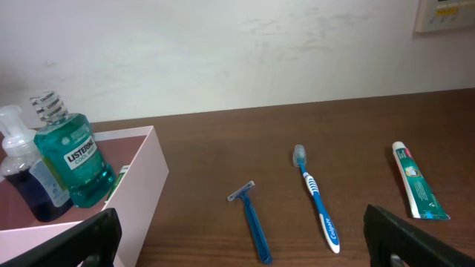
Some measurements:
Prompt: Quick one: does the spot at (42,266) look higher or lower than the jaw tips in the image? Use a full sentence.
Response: The spot at (42,266) is lower in the image.

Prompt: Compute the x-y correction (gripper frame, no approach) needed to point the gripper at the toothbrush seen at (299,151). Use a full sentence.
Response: The sideways and vertical offset from the gripper's axis to the toothbrush seen at (299,151) is 10.2 cm to the right and 11.9 cm down.

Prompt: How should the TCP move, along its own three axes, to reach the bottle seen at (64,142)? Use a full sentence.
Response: In the gripper's frame, the offset from the fingertips to the bottle seen at (64,142) is 23.3 cm to the left, 7.5 cm down and 21.6 cm forward.

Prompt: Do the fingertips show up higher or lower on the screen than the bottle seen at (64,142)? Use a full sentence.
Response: The fingertips are lower in the frame.

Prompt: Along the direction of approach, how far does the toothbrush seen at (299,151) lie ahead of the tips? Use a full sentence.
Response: Projected onto the approach axis, the distance from the fingertips to the toothbrush seen at (299,151) comes to 27.1 cm.

